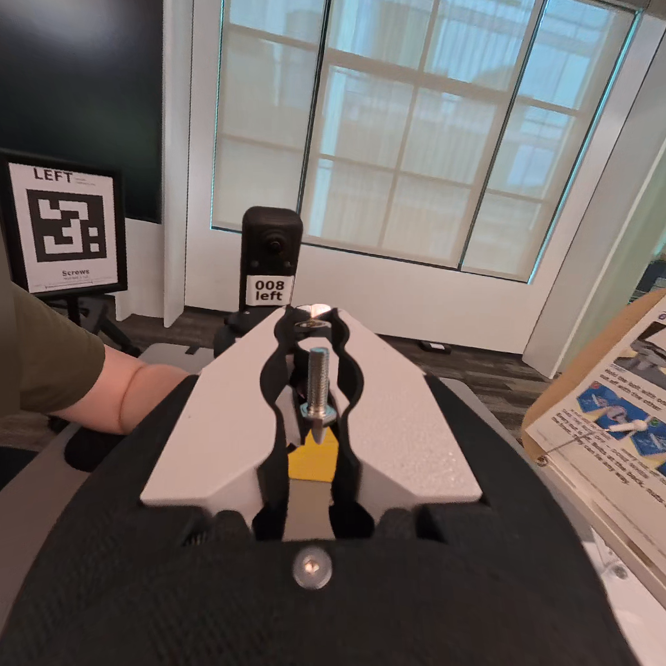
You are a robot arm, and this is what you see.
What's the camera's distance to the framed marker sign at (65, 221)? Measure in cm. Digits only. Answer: 71.3
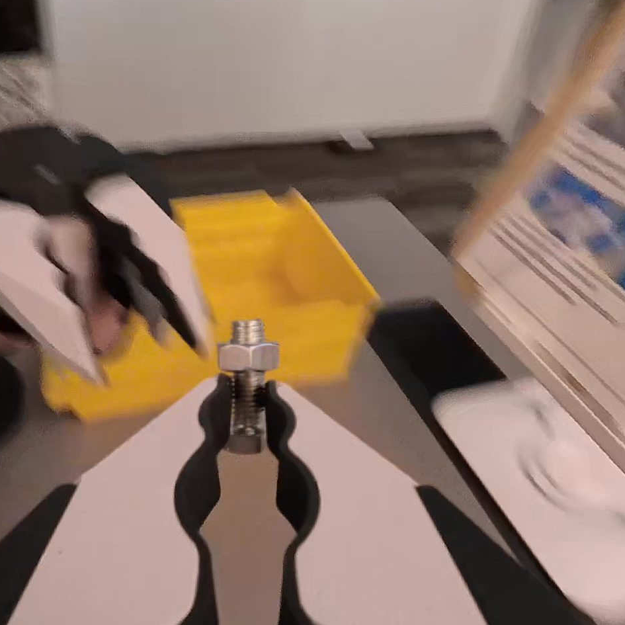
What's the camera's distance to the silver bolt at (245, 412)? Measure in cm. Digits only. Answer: 14.1
